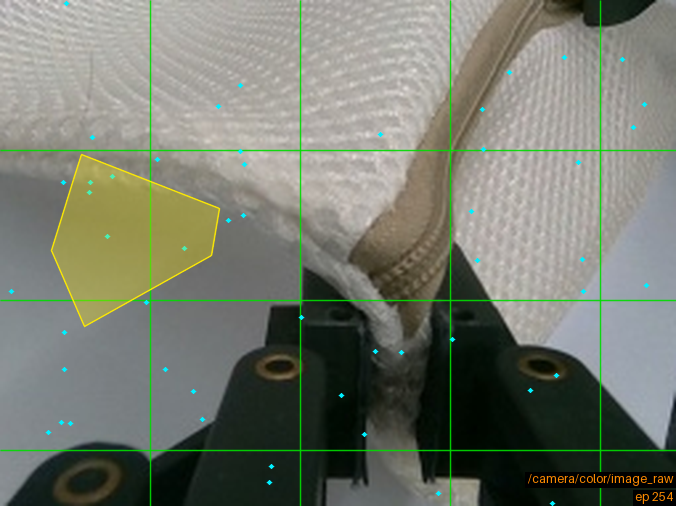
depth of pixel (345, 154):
9.0 centimetres.
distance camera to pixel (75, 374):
14.9 centimetres.
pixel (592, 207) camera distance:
17.9 centimetres.
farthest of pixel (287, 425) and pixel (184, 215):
Pixel (184, 215).
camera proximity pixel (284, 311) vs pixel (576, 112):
Pixel (284, 311).
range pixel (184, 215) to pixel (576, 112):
13.3 centimetres.
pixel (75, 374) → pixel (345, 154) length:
10.4 centimetres.
